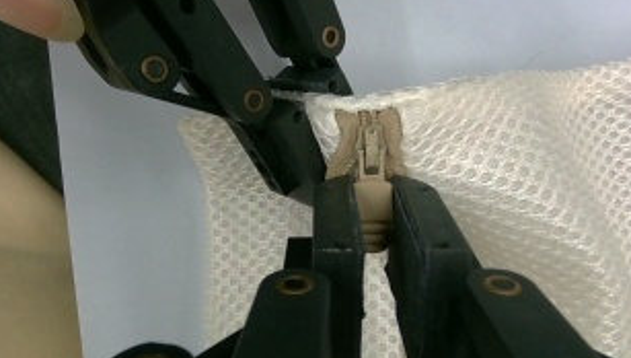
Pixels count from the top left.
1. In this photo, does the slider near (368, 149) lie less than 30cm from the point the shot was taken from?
yes
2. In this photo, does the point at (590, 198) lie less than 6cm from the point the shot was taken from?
no
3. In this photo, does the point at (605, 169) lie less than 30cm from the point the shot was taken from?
yes
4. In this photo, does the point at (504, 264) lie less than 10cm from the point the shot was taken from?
no
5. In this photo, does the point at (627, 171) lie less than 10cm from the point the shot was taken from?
no
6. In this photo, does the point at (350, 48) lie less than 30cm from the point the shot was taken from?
yes
